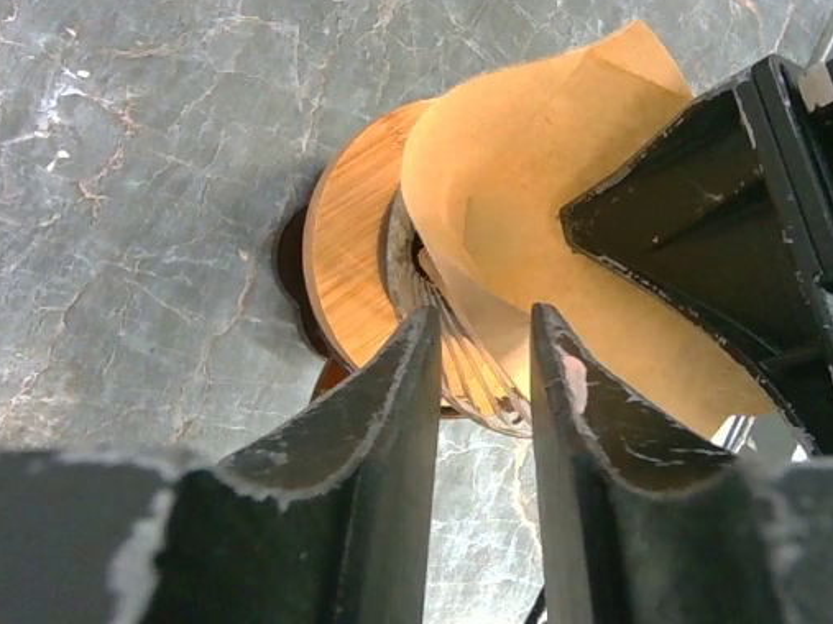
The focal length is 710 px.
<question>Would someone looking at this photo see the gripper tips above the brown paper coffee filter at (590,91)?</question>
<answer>no</answer>
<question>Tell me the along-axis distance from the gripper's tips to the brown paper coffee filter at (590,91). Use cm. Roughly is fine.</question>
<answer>7 cm</answer>
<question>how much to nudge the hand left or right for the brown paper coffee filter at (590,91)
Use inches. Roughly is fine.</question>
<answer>1 in to the right</answer>
